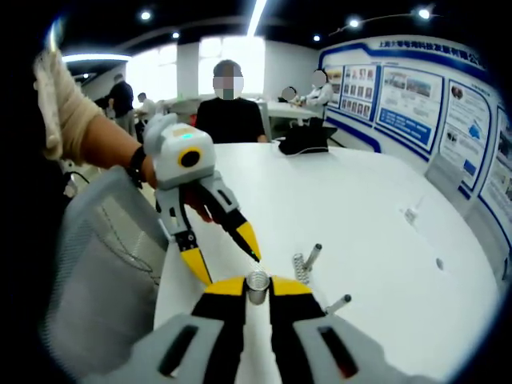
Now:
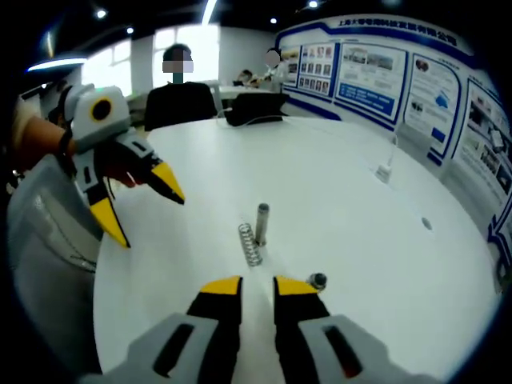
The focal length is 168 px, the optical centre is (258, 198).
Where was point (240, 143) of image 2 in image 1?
[292, 175]
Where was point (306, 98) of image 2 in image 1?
[348, 121]
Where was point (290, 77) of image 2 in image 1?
[333, 97]
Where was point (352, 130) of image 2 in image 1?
[390, 167]
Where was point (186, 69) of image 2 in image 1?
[236, 85]
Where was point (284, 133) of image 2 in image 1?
[330, 165]
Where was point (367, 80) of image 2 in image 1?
[406, 107]
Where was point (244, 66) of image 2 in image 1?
[288, 83]
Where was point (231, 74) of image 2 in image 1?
[276, 89]
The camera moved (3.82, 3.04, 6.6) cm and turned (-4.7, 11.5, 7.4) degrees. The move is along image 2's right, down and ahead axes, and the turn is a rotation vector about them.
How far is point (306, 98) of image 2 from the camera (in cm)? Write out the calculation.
In image 1: (348, 121)
Lens distortion: too large to triangulate
Depth by eye ≈ 293.7 cm
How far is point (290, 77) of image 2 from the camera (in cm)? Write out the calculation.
In image 1: (333, 97)
Lens distortion: too large to triangulate
Depth by eye ≈ 315.5 cm
